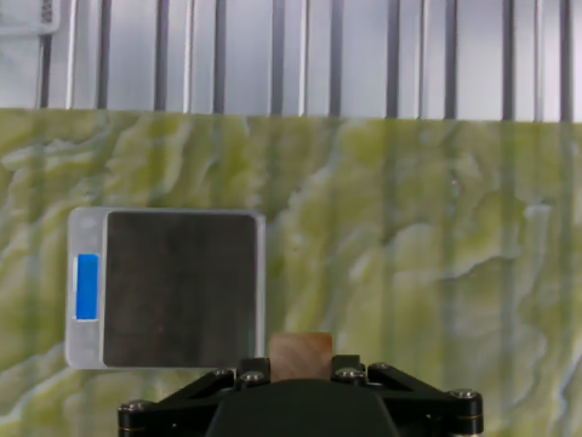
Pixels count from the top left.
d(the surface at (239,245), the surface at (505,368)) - 8 inches
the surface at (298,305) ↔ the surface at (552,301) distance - 7 inches
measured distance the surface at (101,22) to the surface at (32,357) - 9 inches
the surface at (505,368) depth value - 14 inches
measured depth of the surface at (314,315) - 15 inches
